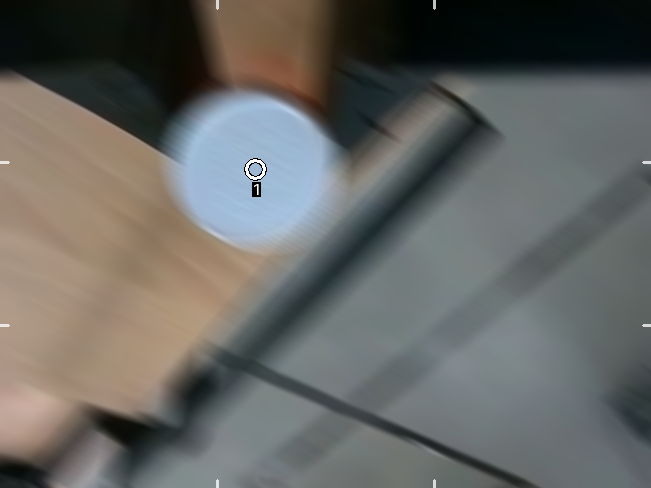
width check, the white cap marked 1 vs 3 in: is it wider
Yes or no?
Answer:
No
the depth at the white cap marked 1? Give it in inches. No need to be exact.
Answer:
Around 3 in
